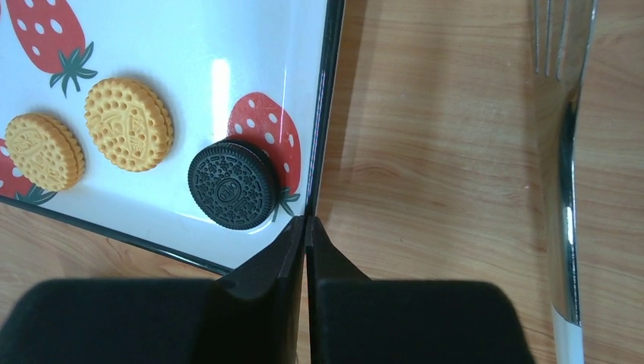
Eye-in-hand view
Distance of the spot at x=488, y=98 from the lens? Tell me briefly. Estimated at 123 millimetres.
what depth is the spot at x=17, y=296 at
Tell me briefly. Roughly 300 millimetres.
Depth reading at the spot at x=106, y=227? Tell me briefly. It's roughly 207 millimetres from the lens.
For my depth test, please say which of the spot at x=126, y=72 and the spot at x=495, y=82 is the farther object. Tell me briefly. The spot at x=126, y=72 is further away.
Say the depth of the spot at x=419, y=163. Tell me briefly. Maybe 140 millimetres.
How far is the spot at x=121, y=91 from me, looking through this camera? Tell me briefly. 158 millimetres or so.
